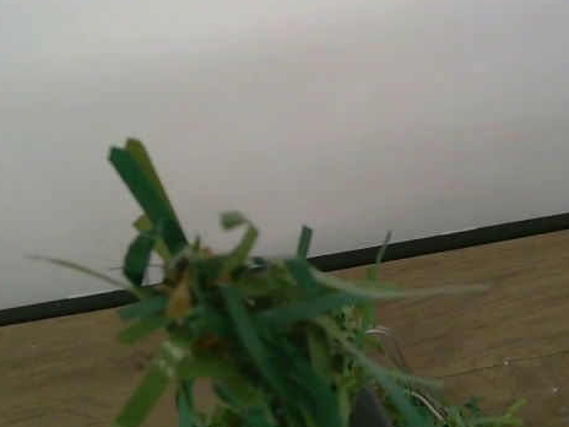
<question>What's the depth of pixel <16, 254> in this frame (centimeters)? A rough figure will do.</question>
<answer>The depth is 64 cm.</answer>
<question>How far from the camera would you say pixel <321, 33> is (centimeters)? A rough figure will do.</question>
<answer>45 cm, roughly.</answer>
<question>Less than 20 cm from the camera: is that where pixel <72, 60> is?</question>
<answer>no</answer>
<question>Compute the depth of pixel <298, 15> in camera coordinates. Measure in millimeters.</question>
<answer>Its depth is about 434 mm.</answer>
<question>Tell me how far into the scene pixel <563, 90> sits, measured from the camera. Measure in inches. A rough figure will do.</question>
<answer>The camera is 20 in from pixel <563, 90>.</answer>
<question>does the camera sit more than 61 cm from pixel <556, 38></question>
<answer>no</answer>
